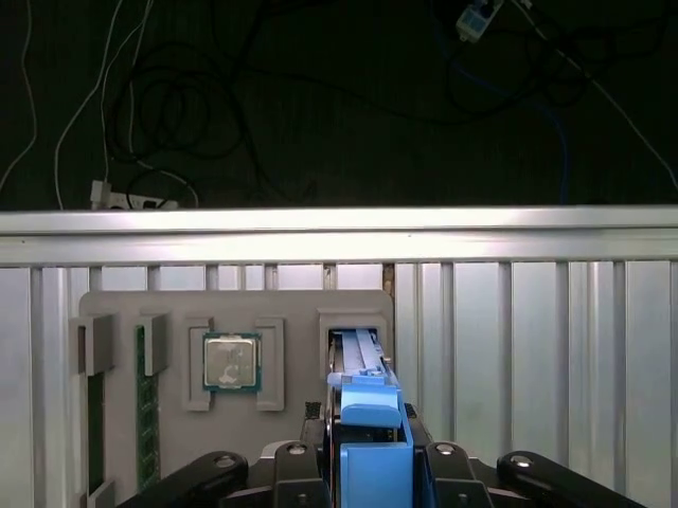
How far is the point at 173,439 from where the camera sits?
277 mm

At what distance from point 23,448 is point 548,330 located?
1.206 ft

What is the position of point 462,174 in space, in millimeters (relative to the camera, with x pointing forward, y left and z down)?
(1117, -329, -229)

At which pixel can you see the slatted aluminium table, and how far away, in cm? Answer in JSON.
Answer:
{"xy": [530, 349], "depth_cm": 28.7}

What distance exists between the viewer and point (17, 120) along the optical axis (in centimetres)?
112.4

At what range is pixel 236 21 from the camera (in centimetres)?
110.7

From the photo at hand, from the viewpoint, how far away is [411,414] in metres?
0.144

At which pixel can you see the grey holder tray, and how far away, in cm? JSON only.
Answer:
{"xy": [286, 307], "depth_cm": 27.7}

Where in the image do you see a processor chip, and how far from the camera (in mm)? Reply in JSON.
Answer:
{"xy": [231, 363], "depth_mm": 264}

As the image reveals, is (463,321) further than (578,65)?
No

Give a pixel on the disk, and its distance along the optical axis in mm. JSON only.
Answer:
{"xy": [363, 394], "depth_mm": 134}

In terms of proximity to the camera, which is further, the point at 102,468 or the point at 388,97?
the point at 388,97

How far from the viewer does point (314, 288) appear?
28.4 cm

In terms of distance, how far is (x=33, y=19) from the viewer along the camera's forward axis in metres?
1.122

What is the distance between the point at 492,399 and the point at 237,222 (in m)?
0.212

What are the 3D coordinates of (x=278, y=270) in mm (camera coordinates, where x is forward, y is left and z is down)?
(285, 41, 7)

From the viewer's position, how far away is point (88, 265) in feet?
0.929

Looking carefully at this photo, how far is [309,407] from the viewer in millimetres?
150

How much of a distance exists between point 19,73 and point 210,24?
537 mm

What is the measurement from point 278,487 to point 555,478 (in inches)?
2.61
